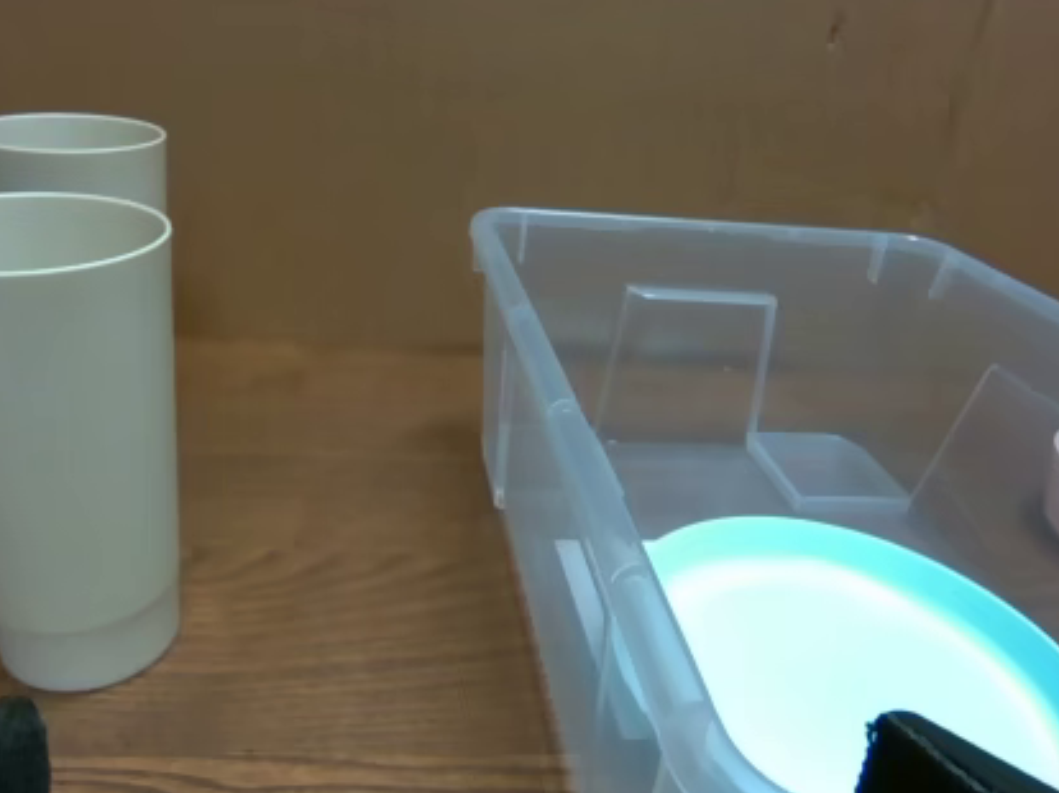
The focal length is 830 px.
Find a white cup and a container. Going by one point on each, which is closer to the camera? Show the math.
White cup: pixel (16, 277), depth ~ 22.3 cm
Container: pixel (750, 369), depth ~ 49.6 cm
Depths: 22.3 < 49.6
Closer to the camera: white cup
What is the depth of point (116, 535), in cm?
28.3
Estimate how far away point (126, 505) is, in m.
0.280
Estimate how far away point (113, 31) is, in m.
0.501
